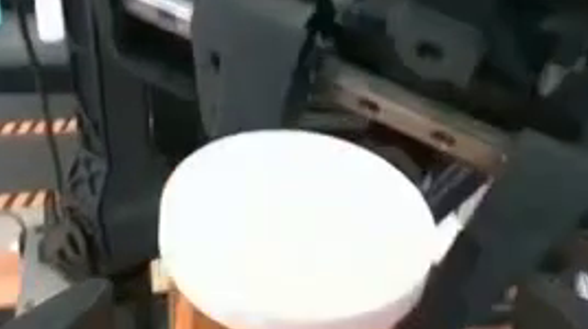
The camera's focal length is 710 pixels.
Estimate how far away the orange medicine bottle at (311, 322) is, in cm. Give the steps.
Physical span ≈ 3.4 cm
Edge pixels: (174, 322), (396, 322)
Apparent span = 396 - 174 = 222 px
Depth = focal length * physical span / apparent span = 710 * 3.4 / 222 = 10.9 cm
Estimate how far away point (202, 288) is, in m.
0.10
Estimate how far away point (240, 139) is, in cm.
13.0
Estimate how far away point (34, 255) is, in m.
0.65
